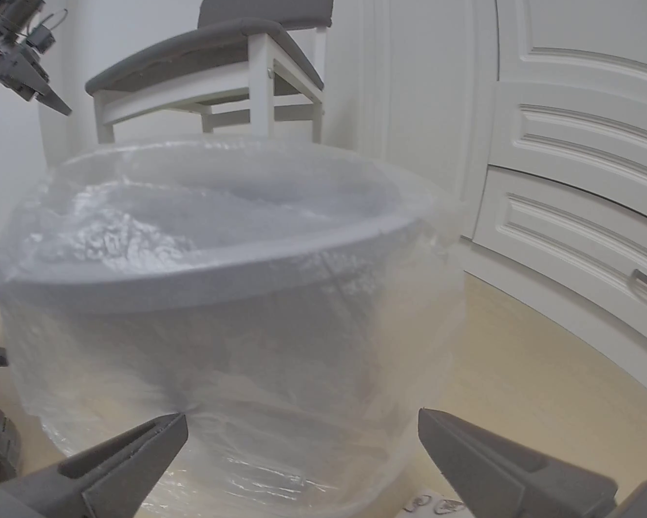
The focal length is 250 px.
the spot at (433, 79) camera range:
0.556 meters.
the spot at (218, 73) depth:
0.291 meters.
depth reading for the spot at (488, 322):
0.425 meters.
